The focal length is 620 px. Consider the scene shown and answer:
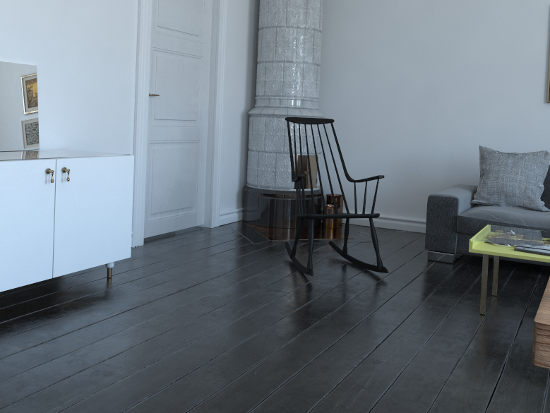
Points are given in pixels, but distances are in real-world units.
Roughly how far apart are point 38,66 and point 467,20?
3629mm

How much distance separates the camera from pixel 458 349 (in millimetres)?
2818

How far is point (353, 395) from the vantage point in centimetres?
232

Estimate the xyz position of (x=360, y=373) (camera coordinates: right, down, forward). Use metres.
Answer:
(0.33, 0.65, 2.51)

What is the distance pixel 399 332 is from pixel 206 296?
1067 millimetres

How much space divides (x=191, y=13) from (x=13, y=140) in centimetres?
210

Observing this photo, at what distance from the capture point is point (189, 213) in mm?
5345

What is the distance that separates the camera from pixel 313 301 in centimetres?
345

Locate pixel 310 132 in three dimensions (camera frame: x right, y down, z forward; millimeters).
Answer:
(323, -677, 5641)

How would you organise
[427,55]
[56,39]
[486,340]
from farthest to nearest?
[427,55], [56,39], [486,340]

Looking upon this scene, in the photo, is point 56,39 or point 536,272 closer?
point 56,39

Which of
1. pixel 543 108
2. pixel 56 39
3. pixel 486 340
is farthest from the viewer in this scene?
pixel 543 108

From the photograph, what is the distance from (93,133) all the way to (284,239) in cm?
179

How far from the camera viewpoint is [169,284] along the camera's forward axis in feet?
12.0

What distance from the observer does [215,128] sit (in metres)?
5.40

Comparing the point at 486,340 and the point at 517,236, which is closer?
the point at 486,340

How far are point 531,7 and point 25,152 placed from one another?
4.97m

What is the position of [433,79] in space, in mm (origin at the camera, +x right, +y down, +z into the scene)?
(1439, -1148, 5538)

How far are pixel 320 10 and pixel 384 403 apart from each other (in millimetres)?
4192

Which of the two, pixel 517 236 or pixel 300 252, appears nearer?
pixel 300 252

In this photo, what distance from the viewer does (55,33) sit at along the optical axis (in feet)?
12.3

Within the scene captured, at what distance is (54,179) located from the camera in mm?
3166

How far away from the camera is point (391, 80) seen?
5.72m
